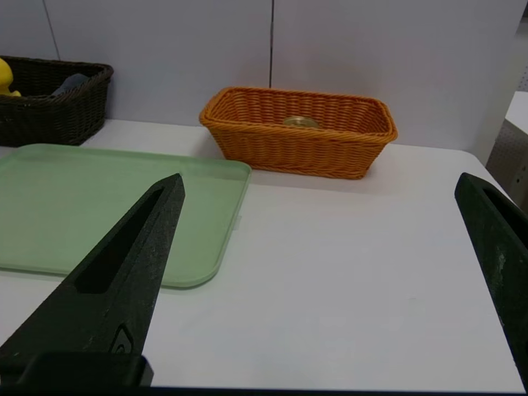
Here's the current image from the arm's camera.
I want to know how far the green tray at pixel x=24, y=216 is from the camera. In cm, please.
About 43.1 centimeters from the camera.
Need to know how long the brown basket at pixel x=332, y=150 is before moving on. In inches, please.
Estimated 10.4 inches.
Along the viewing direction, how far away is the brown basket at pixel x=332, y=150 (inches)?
It's about 20.4 inches away.
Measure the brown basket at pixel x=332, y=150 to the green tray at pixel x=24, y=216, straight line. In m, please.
Around 0.406 meters, point to point.
